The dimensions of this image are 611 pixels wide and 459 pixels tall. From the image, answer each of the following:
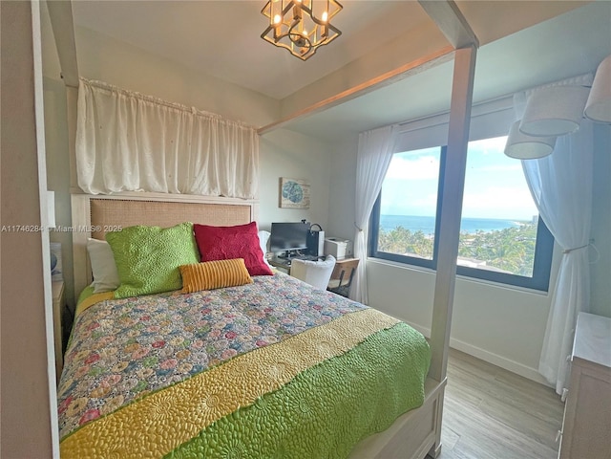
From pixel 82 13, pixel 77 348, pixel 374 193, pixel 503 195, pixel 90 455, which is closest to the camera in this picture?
pixel 90 455

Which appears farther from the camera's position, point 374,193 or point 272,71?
point 374,193

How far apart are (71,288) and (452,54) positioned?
3.10m

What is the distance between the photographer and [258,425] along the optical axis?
727mm

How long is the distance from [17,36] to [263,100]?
2.93 m

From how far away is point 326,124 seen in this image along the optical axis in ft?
10.3

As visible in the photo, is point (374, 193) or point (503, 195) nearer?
point (503, 195)

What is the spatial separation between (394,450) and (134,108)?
9.55 ft

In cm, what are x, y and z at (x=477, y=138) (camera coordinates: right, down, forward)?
(168, -89, 240)

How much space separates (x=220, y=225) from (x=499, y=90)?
9.31 ft

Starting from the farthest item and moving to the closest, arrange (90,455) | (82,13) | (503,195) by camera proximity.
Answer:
1. (503,195)
2. (82,13)
3. (90,455)

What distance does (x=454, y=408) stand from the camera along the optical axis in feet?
5.75

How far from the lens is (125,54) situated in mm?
2129

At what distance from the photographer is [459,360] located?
7.62 feet

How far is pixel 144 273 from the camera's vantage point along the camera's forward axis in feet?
5.36

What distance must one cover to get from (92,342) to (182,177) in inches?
67.0

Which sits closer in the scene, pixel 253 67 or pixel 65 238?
pixel 65 238

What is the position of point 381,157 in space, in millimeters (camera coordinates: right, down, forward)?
(964, -916, 3135)

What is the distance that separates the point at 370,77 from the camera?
2.14m

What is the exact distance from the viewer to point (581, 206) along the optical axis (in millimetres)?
1831

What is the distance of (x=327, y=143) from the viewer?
3.82m

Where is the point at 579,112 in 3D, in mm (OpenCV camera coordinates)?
(1482, -634, 1337)

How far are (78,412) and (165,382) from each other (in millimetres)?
218
